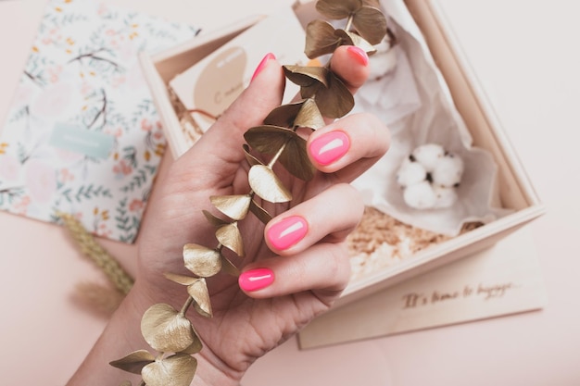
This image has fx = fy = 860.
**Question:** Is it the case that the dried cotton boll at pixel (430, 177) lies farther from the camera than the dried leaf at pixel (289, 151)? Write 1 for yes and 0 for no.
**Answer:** 1

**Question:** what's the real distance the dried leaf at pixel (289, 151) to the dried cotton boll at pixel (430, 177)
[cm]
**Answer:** approx 22.9 cm

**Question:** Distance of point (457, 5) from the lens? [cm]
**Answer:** 54.4 cm.

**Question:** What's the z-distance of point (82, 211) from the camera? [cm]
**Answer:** Its depth is about 52.7 cm.

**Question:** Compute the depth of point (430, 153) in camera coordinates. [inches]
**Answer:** It's about 19.8 in away.

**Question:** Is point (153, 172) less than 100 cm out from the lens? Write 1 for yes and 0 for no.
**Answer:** 1

